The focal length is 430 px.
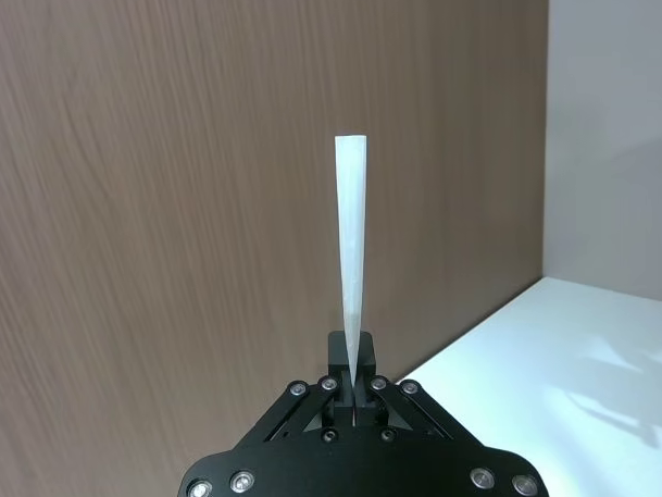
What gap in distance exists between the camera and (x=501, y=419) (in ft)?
1.528

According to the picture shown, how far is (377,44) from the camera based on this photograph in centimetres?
43.3

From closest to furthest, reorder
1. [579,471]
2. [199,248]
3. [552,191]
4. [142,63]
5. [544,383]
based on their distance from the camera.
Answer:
[142,63], [199,248], [579,471], [544,383], [552,191]

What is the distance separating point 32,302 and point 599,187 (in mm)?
727

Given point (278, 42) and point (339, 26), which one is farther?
point (339, 26)

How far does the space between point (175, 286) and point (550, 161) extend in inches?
24.47

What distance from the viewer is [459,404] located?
49.7 cm

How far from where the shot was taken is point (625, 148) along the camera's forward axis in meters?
0.607

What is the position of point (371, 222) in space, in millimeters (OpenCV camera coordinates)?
(44, -29, 473)

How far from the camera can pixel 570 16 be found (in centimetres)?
60.3

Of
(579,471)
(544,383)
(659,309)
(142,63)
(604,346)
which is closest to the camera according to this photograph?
(142,63)

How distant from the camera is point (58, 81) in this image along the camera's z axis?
10.71 inches

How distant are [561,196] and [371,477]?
71.5 cm

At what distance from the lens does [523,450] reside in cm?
42.2

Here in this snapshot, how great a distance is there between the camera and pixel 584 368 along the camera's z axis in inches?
20.88

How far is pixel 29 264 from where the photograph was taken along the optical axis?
27.9cm

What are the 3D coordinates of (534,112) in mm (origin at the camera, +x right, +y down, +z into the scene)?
(312, -208, 651)

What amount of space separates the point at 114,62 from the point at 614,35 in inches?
24.45

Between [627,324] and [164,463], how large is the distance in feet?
2.045

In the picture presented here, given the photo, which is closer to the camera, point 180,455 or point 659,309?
point 180,455

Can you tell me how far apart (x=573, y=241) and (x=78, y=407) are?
72.7cm

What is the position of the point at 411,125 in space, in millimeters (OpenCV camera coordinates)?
(91, -139, 484)
